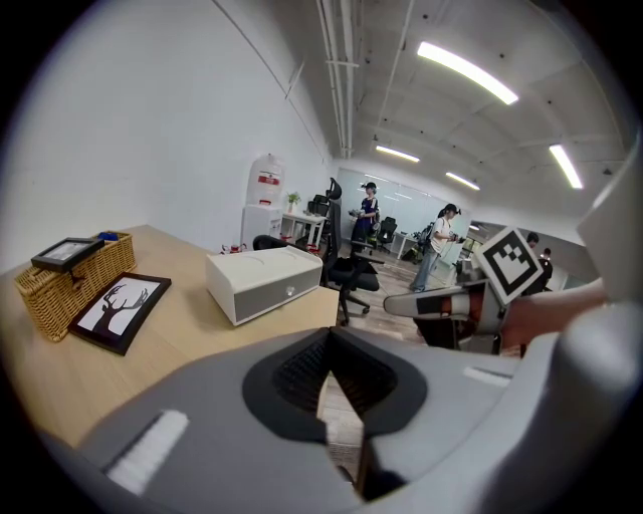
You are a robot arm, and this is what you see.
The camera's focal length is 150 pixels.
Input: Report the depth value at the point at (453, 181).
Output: 3.63 m
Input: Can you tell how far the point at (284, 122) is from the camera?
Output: 1.40 m
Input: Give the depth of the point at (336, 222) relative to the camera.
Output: 1.21 m
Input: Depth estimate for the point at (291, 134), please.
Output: 1.66 m
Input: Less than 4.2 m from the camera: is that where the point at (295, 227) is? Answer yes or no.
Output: yes
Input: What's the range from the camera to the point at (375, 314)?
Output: 1.57 m
